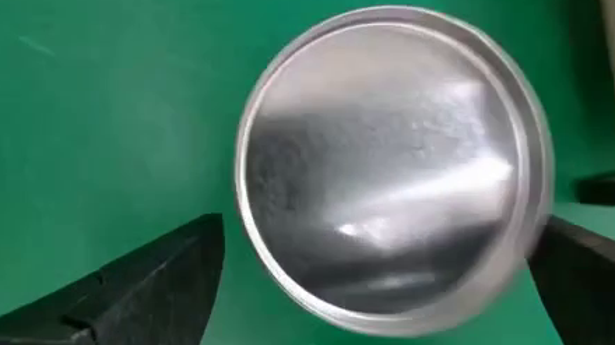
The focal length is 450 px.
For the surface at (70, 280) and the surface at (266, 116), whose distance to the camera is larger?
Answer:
the surface at (70, 280)
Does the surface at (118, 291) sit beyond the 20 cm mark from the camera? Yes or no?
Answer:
no
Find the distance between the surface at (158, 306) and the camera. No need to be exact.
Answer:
8 cm
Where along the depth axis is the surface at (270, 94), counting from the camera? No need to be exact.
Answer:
9 cm
